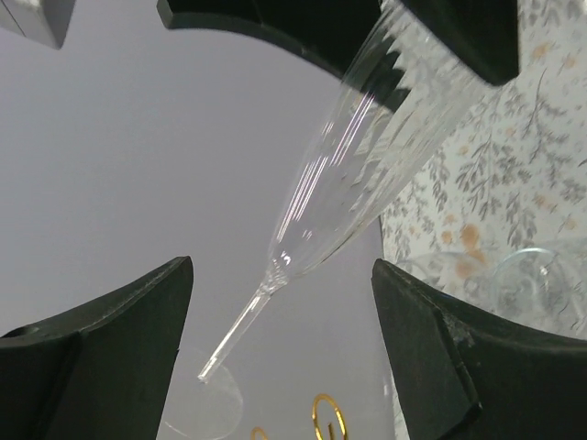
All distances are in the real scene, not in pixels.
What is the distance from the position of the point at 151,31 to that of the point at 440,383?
64.2 centimetres

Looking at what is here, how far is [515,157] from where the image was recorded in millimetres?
440

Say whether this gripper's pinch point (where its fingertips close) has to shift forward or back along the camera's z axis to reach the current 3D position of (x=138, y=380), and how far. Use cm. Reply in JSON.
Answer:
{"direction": "back", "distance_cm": 5.4}

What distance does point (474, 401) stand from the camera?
0.070 meters

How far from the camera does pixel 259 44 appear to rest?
64.5cm

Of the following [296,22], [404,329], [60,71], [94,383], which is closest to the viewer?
[94,383]

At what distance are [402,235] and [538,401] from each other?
58.0 centimetres

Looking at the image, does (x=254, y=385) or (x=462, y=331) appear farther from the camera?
(x=254, y=385)

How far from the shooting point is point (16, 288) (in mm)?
435

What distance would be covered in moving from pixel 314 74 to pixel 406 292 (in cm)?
65.5

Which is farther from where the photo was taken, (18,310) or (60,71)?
(60,71)

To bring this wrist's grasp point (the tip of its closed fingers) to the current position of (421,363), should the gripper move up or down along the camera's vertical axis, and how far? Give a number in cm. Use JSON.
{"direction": "down", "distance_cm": 2.0}

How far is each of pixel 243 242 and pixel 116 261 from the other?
184 millimetres

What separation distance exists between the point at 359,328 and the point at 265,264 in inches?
8.23

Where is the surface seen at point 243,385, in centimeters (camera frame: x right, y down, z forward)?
(-6.3, 24.0, 53.1)

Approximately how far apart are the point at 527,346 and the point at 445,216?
513 mm

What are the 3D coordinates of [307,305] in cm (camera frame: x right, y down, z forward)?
(3.6, 13.6, 59.7)

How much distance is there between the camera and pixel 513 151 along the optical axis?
443 mm

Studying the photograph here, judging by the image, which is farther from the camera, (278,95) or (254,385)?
(278,95)

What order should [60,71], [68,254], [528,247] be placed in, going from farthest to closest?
[60,71]
[68,254]
[528,247]

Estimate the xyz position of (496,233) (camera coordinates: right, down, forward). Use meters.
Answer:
(0.271, 0.013, 0.459)

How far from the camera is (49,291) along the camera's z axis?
45.0cm

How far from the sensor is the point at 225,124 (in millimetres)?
591

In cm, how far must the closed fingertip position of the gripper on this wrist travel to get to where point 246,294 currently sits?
42.2

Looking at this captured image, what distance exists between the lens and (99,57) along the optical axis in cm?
52.6

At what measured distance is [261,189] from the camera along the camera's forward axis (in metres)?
0.599

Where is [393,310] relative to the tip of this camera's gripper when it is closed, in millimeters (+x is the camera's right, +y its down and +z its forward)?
(37, 11, -28)
